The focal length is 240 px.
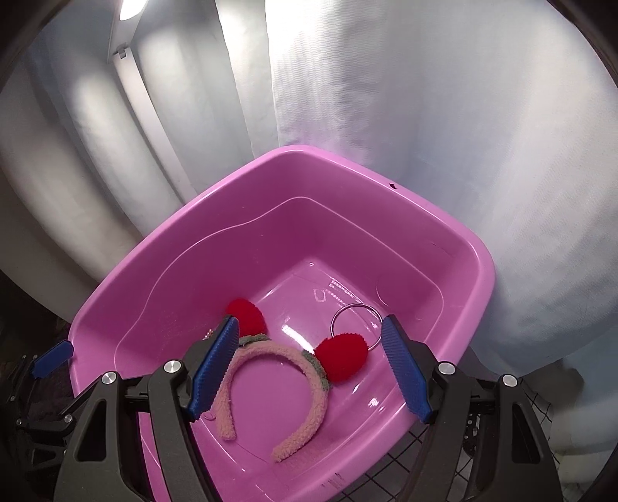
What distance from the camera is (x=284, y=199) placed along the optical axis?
0.933 ft

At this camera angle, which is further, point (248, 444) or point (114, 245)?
point (114, 245)

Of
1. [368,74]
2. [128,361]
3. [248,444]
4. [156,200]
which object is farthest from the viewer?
[156,200]

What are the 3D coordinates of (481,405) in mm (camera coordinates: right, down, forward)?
(57, 48, 53)

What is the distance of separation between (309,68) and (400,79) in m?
0.075

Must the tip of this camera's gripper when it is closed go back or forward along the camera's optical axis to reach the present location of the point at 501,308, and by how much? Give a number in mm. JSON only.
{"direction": "forward", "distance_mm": 23}

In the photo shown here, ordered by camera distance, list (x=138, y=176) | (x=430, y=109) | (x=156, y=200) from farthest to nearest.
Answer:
(x=156, y=200)
(x=138, y=176)
(x=430, y=109)

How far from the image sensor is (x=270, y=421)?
0.254m

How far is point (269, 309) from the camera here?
1.126ft

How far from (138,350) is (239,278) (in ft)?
0.573

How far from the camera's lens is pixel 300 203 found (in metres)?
0.294

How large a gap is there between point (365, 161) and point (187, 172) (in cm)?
31.9

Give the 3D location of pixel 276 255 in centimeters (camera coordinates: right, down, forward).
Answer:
(-4.7, -1.2, 33.3)

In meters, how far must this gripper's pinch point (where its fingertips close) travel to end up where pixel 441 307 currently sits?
0.134

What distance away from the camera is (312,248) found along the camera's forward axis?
0.357 metres

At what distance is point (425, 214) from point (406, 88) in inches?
4.30

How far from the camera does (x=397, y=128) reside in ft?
0.587

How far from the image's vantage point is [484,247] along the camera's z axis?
0.144 meters

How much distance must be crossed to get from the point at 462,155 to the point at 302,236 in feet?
0.772

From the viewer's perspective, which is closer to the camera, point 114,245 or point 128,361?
point 128,361

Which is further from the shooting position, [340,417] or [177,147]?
[177,147]

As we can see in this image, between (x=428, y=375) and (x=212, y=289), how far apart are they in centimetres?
27.6

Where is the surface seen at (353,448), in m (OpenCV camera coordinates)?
(0.023, 0.096, 0.094)

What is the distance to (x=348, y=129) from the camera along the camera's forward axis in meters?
0.182

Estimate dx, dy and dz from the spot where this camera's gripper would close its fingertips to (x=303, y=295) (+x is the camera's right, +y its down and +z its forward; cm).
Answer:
(-1.1, 1.1, 22.1)

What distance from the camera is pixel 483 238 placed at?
175 millimetres

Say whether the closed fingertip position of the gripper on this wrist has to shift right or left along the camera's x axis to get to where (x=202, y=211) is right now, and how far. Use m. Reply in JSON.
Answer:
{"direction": "left", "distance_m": 0.111}
